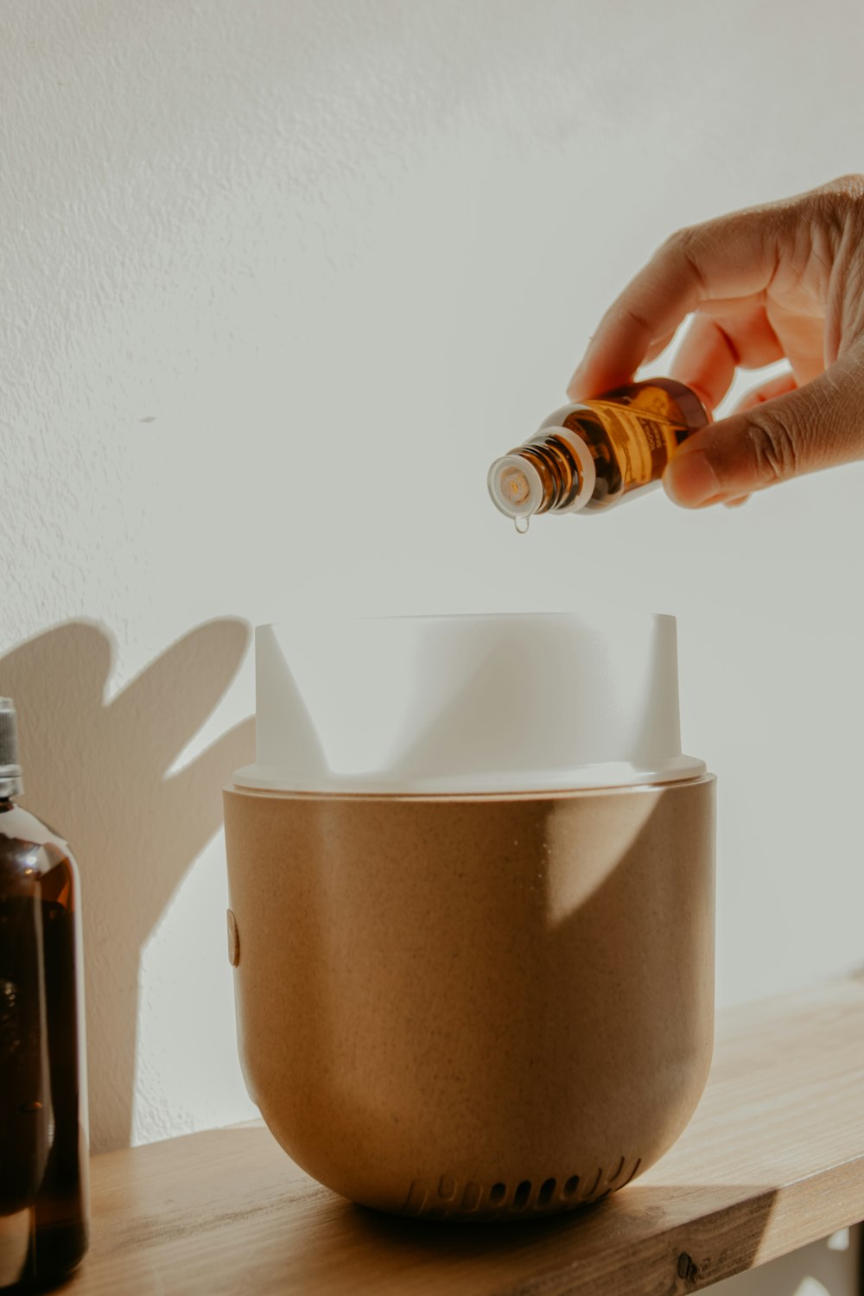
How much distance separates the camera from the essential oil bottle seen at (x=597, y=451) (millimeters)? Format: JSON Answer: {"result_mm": 431}
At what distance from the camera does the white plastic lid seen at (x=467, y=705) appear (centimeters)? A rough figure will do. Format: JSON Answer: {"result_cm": 35}
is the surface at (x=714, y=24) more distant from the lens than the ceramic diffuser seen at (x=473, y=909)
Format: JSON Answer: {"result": true}
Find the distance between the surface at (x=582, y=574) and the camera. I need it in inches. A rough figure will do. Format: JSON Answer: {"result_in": 20}
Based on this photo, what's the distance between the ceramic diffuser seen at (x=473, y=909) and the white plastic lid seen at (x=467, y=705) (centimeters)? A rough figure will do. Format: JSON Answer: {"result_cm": 4}
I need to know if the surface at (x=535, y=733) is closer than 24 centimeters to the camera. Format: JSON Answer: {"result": false}
